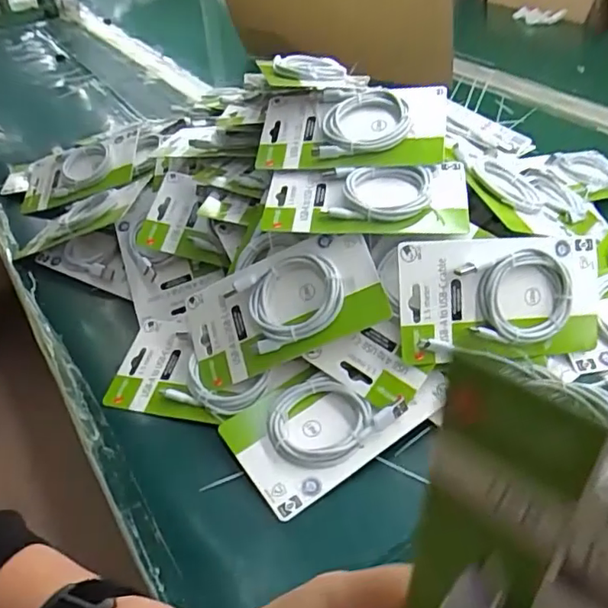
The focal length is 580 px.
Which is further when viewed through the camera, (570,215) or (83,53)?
(83,53)

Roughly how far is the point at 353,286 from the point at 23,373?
1557 mm

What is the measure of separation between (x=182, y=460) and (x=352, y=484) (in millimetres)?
142

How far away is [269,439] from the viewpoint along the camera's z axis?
454 millimetres

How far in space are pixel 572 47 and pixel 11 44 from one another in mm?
1390

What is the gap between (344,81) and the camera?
0.600 m

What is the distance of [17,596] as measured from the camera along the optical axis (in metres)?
0.294

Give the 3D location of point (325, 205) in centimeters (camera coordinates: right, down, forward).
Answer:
(1.9, -9.0, 52.4)

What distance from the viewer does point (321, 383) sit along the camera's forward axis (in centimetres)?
48.6

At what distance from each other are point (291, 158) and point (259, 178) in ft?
0.165

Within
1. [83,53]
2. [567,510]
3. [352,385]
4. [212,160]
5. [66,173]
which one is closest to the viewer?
[567,510]

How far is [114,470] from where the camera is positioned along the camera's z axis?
1.536 feet

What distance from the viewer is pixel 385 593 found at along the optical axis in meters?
0.197

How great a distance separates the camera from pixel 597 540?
0.373 feet

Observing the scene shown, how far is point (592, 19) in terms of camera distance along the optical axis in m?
1.285

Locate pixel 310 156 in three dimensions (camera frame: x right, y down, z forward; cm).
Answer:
(0.6, -13.9, 54.4)

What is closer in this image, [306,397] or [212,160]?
[306,397]

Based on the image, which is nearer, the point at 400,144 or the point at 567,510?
the point at 567,510

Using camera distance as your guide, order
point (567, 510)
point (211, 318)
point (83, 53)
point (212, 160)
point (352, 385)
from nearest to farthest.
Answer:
point (567, 510), point (352, 385), point (211, 318), point (212, 160), point (83, 53)

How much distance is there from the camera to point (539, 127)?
87.5 centimetres

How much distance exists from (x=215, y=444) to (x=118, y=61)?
1105mm

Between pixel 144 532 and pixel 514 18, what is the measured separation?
1373 mm

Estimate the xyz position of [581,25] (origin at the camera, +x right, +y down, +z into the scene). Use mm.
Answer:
(623, -624, 1290)
